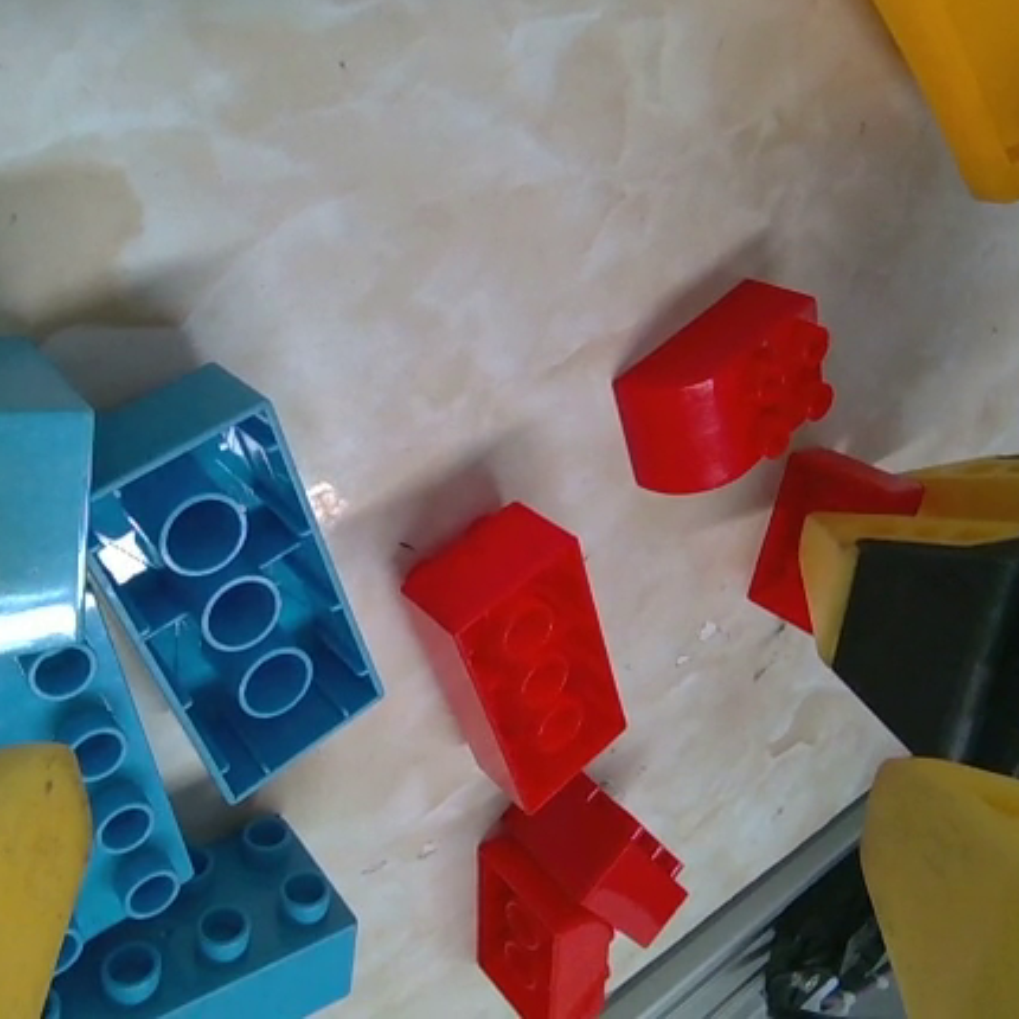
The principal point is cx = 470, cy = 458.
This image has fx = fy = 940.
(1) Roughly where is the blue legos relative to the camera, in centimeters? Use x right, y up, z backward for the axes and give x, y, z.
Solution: (-3.9, -2.0, -13.7)
